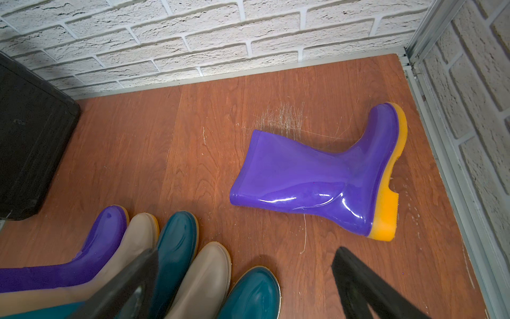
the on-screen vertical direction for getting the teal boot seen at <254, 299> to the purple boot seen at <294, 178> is up
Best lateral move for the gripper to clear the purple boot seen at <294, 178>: left.
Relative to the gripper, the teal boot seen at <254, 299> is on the right.
